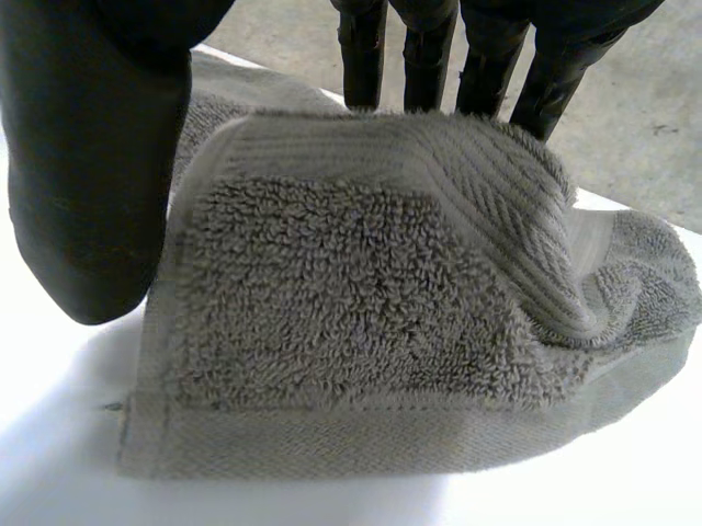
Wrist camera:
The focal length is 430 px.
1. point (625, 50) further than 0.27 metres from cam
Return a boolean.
True
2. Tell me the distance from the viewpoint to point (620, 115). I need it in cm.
That's 57.6 centimetres.
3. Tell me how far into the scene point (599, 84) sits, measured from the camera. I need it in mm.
Point (599, 84) sits about 571 millimetres away.
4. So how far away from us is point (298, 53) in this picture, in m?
Maybe 0.683 metres.
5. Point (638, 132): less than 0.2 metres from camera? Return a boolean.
False
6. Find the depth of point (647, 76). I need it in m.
Point (647, 76) sits about 0.551 metres away.
